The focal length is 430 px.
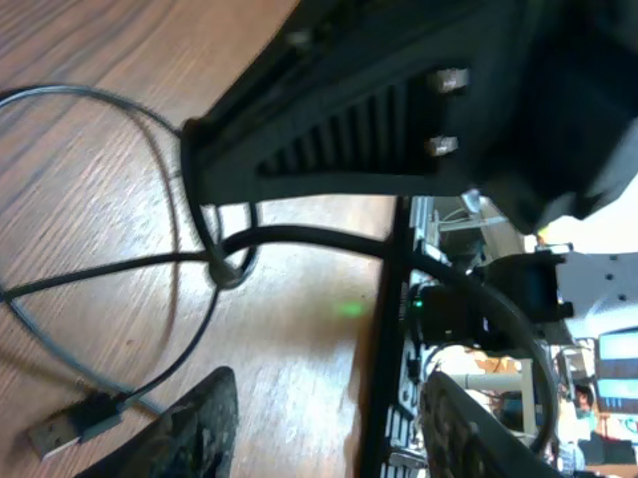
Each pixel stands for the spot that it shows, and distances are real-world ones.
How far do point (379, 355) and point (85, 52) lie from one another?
1.088 feet

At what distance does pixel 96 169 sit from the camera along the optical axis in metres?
0.199

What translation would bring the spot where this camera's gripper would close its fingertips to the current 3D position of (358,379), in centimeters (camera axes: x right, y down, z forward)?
(3.1, 8.9, 28.3)

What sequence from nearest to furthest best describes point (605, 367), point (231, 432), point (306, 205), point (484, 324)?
point (231, 432), point (306, 205), point (484, 324), point (605, 367)

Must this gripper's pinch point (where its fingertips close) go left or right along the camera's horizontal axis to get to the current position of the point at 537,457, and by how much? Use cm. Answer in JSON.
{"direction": "right", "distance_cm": 2.8}

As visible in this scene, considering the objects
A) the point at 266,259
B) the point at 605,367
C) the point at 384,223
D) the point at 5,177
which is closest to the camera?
the point at 5,177

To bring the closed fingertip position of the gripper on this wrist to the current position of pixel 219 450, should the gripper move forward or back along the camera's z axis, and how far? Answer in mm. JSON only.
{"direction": "back", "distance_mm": 17}

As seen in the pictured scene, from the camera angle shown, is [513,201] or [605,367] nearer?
[513,201]

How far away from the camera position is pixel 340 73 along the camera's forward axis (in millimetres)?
88

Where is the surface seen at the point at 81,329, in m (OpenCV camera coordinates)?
(-0.099, 0.038, 0.184)

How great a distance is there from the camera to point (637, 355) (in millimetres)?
1435

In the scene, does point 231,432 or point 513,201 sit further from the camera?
point 513,201

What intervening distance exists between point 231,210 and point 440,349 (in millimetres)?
294

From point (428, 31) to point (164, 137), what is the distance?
0.185 metres

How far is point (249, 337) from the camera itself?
269mm

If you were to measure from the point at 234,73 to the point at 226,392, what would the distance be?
256 millimetres

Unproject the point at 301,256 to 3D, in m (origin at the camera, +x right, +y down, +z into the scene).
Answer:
(-0.013, 0.014, 0.329)

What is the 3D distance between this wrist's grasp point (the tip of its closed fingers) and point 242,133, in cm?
6.1

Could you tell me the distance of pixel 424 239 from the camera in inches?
19.41

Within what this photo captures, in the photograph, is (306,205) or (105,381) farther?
(306,205)

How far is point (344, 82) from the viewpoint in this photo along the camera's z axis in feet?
0.291

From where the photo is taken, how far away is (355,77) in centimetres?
8.8

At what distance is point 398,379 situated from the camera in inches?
15.36

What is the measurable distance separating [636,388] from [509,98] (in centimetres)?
208.2

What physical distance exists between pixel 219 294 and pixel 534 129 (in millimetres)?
195

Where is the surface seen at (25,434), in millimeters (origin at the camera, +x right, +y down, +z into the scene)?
(-107, 72, 161)

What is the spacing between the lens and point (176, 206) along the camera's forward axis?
23.5 cm
